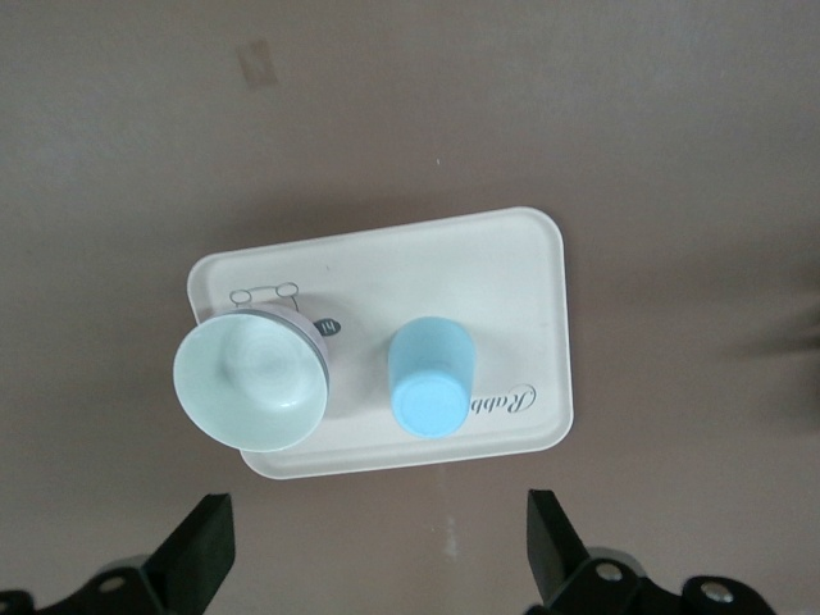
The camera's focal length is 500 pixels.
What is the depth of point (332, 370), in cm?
43.7
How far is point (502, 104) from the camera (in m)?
0.358
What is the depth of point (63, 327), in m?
0.432
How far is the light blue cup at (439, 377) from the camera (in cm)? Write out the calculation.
True size ≈ 6.2 cm
Opposite edges: (390, 377), (473, 377)
Size in pixels = 473 − 390 = 83 px
Distance from the camera = focal length × true size ÷ size in pixels = 500 × 6.2 ÷ 83 = 37.3 cm
